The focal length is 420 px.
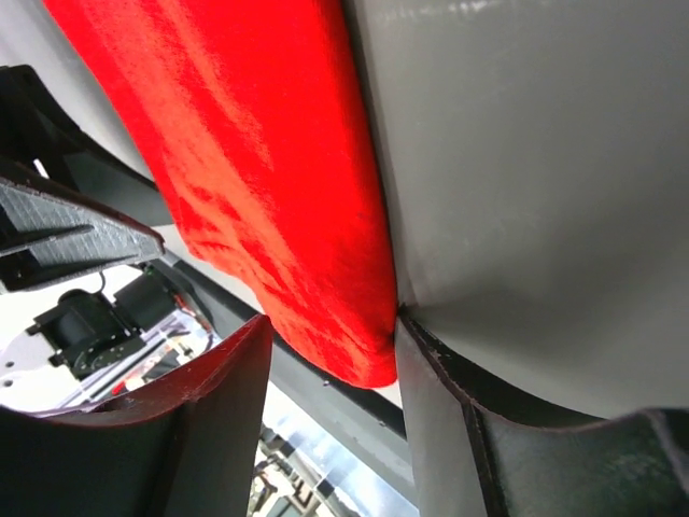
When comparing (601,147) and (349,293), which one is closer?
(601,147)

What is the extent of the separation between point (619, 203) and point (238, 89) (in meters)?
0.094

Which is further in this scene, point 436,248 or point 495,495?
point 436,248

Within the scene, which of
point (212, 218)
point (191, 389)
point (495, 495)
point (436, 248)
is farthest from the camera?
point (212, 218)

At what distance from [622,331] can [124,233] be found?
216mm

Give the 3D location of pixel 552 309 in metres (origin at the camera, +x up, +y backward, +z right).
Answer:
(-0.011, -0.093, 0.046)

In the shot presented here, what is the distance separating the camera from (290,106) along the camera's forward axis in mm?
105

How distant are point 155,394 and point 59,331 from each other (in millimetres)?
457

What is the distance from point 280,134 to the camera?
0.114m

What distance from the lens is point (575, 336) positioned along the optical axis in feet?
0.307

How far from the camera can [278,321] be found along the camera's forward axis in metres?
0.195

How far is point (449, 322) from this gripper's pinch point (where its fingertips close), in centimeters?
4.1

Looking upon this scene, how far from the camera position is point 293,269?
0.499 feet

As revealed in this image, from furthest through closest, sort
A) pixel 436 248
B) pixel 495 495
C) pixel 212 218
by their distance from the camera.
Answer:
pixel 212 218 → pixel 436 248 → pixel 495 495

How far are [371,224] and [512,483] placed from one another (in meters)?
0.073

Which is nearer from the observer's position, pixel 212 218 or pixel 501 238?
pixel 501 238

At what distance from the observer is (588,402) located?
4.13 inches

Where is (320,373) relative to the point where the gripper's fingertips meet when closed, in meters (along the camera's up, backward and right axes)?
(-0.057, -0.144, -0.013)

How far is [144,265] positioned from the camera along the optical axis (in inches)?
21.51

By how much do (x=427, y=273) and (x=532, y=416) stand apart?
59 mm

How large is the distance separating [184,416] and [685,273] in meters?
0.082

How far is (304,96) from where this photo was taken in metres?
0.099

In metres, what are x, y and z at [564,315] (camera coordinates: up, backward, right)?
(-0.012, -0.092, 0.048)

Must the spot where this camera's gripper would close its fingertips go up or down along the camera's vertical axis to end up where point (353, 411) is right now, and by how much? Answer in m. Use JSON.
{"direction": "down", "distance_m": 0.080}

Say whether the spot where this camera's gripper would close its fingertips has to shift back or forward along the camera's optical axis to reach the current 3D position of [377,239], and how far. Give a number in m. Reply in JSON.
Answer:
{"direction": "back", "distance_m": 0.030}

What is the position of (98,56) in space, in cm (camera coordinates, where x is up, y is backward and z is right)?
(8.4, -17.1, -10.1)

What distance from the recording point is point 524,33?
6.1cm
